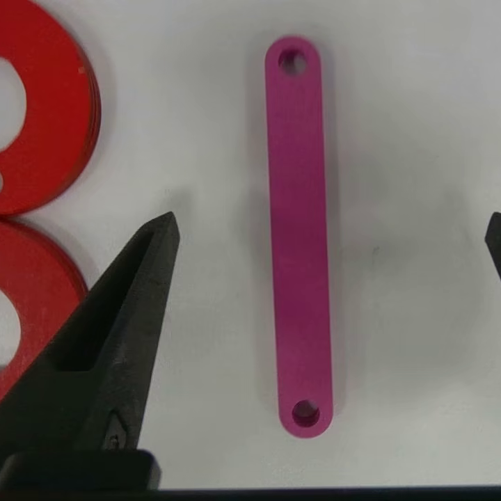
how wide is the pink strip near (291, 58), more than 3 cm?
nope
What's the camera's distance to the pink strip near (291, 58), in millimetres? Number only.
147
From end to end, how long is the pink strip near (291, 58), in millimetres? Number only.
129
